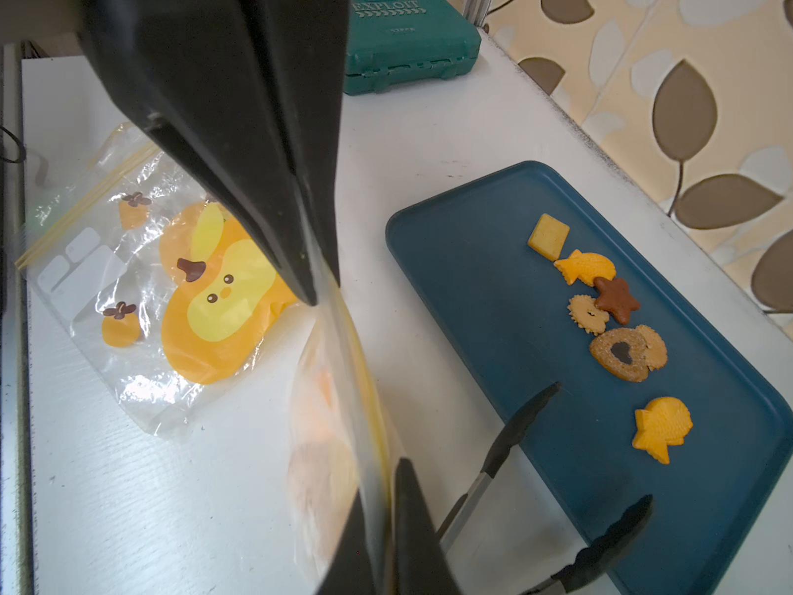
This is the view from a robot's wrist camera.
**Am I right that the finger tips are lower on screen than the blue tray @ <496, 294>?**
Yes.

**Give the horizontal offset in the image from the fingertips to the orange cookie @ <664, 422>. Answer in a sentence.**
The lateral move that lines the hand up with the orange cookie @ <664, 422> is 248 mm right.

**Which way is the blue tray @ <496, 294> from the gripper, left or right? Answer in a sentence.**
To bring the tool in line with the blue tray @ <496, 294>, nudge it right.

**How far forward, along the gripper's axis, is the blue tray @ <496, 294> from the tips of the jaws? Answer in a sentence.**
The approach depth from the fingertips to the blue tray @ <496, 294> is about 245 mm.

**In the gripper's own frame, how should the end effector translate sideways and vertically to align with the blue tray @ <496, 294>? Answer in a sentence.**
To center the blue tray @ <496, 294> on the tool axis, the gripper moves 115 mm right and 67 mm down.

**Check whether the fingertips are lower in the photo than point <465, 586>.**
No.

